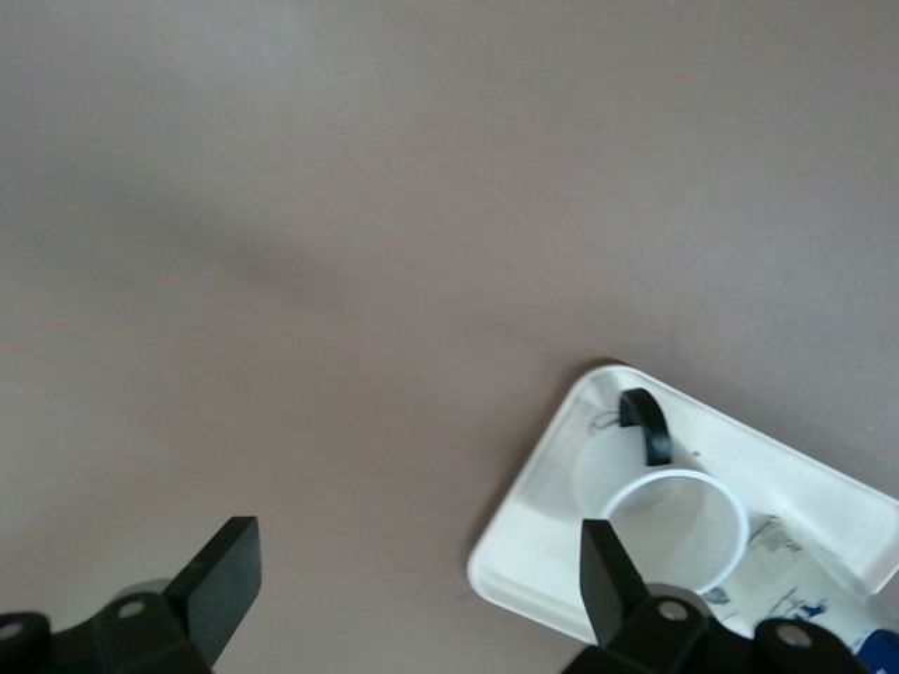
Is the cup located right of the jaws in this frame?
Answer: Yes
Which of the tray @ <526, 558> and the black handle is the more distant one from the gripper's fingertips?
Answer: The tray
do the fingertips undershoot the cup when the gripper goes 0.4 m forward?
Answer: No
Relative to the photo, should the cup be pushed down or up so it arrives at the black handle?
Answer: Up
